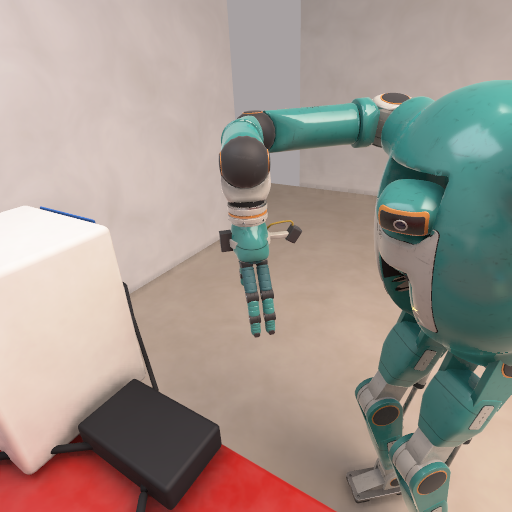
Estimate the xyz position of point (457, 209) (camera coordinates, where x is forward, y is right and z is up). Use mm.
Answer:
(552, 311, 72)

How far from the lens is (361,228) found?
325.8 centimetres

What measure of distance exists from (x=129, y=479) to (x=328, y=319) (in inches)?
64.56

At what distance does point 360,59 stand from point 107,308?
3.824 meters

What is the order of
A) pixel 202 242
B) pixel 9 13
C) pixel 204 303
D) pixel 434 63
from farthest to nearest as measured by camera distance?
pixel 434 63 → pixel 202 242 → pixel 204 303 → pixel 9 13

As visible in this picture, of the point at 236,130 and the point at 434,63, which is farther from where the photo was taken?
the point at 434,63

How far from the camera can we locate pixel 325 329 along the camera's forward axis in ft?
6.610

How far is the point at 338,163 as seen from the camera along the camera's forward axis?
4145 millimetres

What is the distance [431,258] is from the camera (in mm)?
604

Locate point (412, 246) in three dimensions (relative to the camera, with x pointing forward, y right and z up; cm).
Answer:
(63.2, 27.6, 1.7)

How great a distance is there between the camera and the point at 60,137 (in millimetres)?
1844

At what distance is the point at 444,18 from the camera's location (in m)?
3.107

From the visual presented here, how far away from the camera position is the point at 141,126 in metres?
2.248

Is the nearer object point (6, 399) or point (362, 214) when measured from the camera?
point (6, 399)

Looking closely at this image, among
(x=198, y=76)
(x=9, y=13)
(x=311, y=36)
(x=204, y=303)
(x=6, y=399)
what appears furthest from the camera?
(x=311, y=36)

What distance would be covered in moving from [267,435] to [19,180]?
1634mm

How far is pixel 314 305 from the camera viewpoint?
2.226 meters

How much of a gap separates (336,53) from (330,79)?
9.63 inches

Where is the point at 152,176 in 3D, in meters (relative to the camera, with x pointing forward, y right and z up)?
(2.405, -0.696, 0.535)

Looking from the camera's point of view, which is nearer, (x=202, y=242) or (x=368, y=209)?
(x=202, y=242)

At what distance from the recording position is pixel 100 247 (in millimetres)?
613

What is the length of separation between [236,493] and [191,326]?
1.579 meters

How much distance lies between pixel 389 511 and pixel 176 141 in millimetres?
2351
